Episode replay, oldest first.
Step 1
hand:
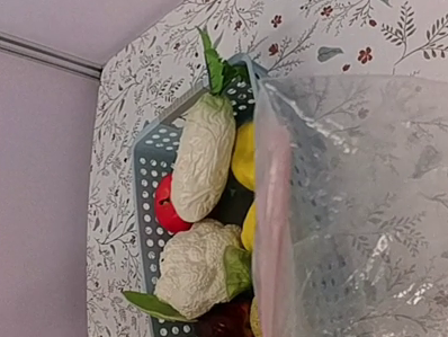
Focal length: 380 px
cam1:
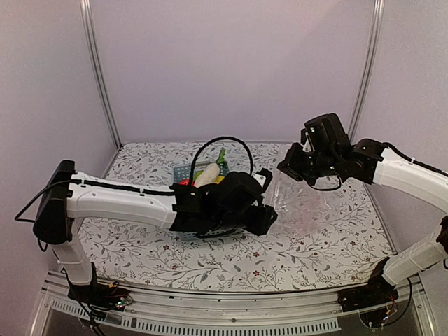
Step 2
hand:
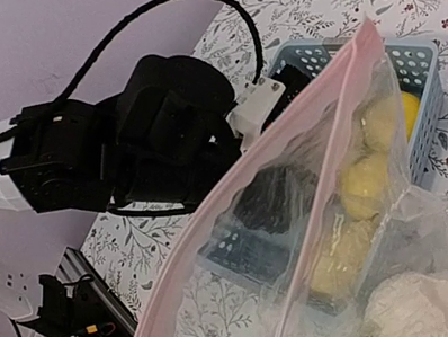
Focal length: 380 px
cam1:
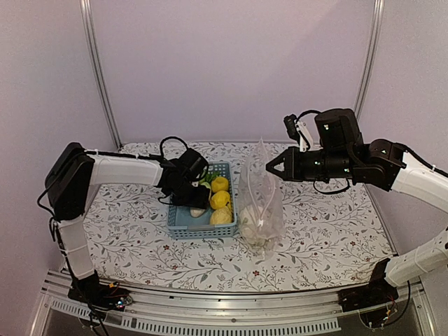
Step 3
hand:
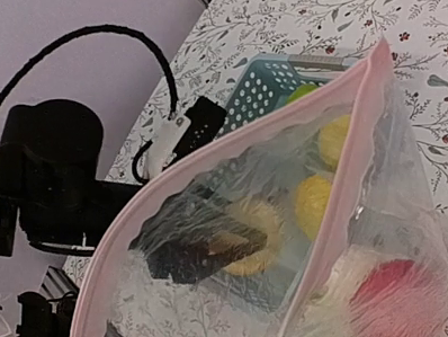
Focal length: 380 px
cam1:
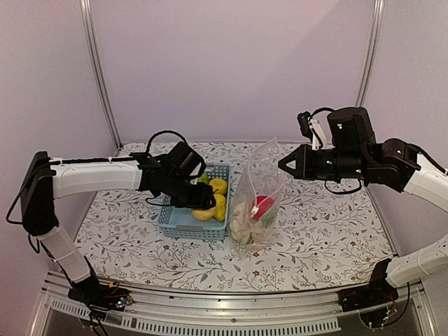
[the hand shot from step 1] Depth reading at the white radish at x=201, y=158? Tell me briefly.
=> Looks like 34.8 cm.
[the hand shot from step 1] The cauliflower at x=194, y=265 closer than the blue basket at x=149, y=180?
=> yes
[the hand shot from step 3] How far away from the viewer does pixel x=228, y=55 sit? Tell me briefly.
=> 70.1 cm.
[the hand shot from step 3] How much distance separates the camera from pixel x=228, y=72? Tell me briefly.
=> Its depth is about 67.5 cm.
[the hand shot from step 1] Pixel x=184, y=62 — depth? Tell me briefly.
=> The depth is 58.0 cm.
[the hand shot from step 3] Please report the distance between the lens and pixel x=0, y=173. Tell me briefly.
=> About 23.1 cm from the camera.
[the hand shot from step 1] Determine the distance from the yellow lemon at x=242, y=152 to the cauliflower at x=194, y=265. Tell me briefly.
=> Around 11.5 cm, point to point.
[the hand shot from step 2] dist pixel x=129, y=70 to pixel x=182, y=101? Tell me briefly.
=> It's about 56.8 cm.
